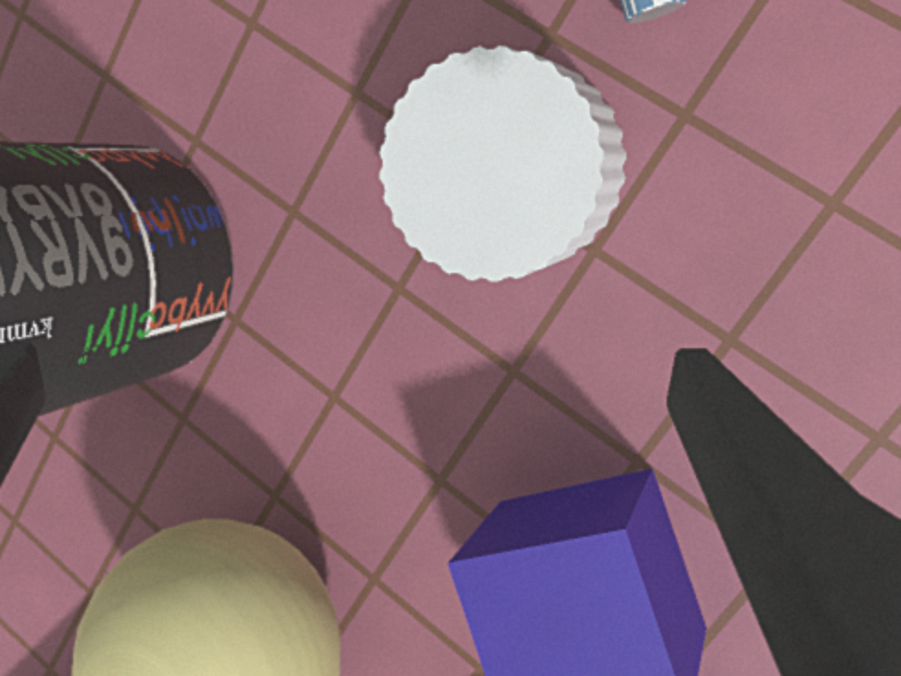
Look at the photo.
the can fingertip range (cm): 11
the cap depth estimate (cm): 21
the ball left-right relation to gripper: left
nearer to end effector pixel (352, 512) vs the cube at (583, 609): cube at (583, 609)
the ball vertical offset from gripper line, gripper frame (cm): down by 12
the cap side relative to gripper (left/right): right
